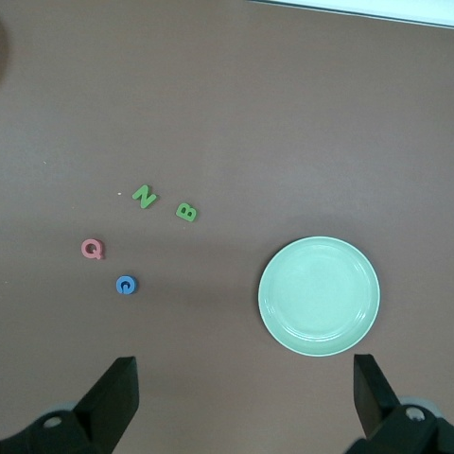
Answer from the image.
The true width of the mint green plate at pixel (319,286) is 19.6 centimetres.
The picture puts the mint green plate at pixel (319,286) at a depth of 61.0 centimetres.
